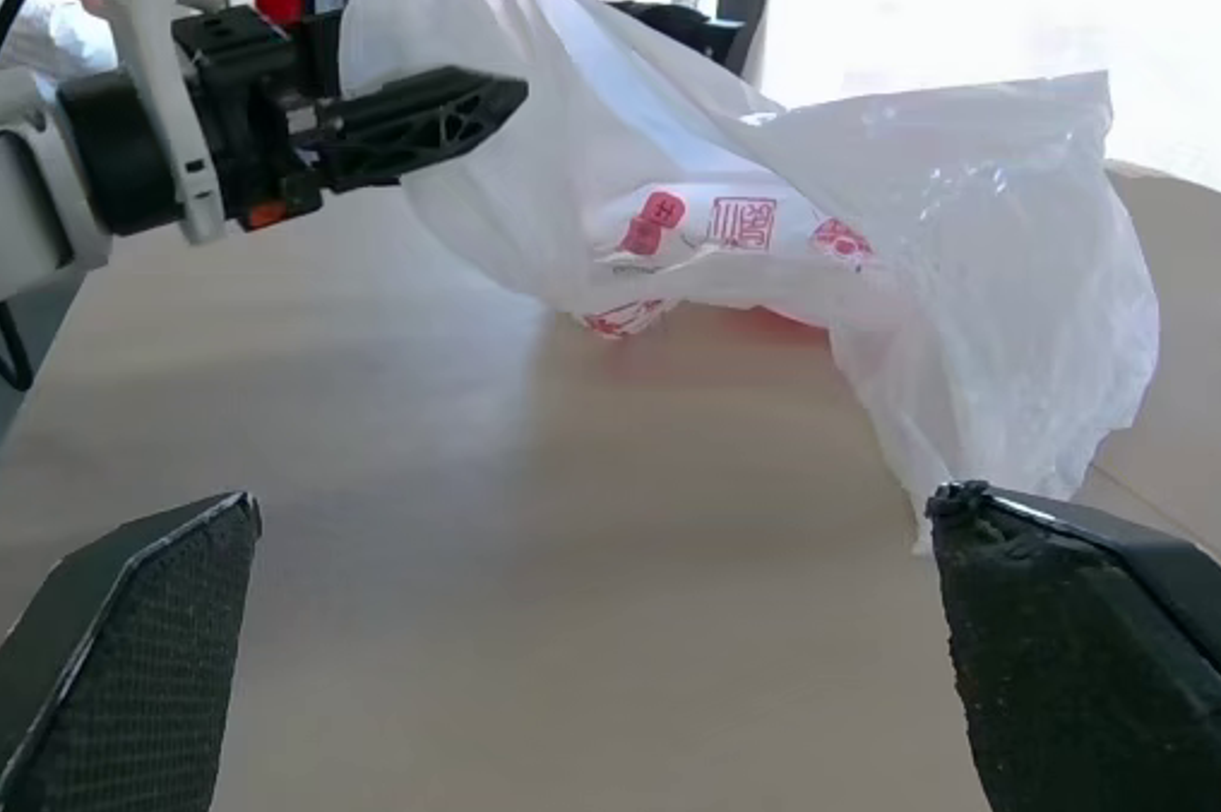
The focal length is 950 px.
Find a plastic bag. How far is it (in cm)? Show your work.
Pixel: (883, 241)
Opposite edges: (341, 70), (1156, 339)
Size in the image = sqrt((1156 - 341)^2 + (339 - 70)^2) = 858 px
Real size ≈ 26.0 cm
Distance = focal length * real size / size in the image = 950 * 26.0 / 858 = 28.8 cm
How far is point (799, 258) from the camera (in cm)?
34.1
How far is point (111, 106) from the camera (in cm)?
27.0
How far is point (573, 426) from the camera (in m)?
0.359
